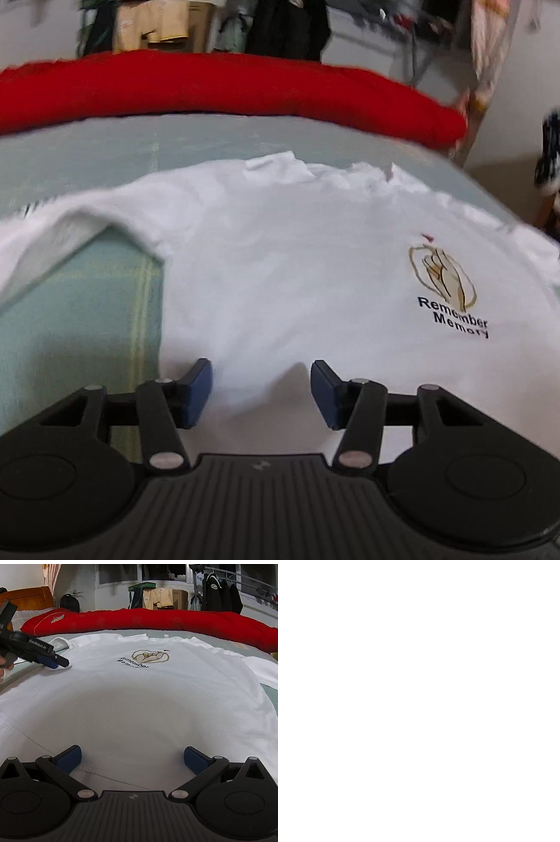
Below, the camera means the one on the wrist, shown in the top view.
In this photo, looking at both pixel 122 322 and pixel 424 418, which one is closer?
pixel 424 418

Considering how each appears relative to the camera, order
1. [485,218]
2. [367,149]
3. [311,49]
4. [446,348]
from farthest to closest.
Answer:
[311,49] > [367,149] > [485,218] > [446,348]

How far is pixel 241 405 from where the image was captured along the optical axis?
0.14 m

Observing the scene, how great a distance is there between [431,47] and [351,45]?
2.033ft

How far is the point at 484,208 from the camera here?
0.51 meters

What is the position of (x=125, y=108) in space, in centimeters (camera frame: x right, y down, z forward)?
(-27.0, -30.9, 46.2)

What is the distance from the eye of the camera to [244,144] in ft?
1.40

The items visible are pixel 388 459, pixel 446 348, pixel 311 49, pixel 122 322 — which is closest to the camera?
pixel 388 459

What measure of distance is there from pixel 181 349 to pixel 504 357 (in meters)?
0.24

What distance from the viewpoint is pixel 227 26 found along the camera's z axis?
138.8 cm

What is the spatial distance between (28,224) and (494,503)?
0.30 m

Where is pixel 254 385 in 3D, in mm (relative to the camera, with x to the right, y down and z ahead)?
(-12, 51, 149)

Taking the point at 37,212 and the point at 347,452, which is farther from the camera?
the point at 37,212

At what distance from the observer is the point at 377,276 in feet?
0.77

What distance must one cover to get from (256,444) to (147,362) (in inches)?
2.70

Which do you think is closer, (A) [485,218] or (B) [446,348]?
(B) [446,348]

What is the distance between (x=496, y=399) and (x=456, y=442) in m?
0.16

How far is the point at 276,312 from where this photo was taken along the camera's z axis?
187 mm

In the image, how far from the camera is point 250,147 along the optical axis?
0.42 metres

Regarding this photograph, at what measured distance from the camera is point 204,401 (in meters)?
0.12

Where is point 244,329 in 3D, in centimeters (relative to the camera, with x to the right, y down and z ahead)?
(-1.9, 2.7, 17.3)

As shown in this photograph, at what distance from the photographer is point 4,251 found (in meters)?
0.17

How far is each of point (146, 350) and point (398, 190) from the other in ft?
1.15
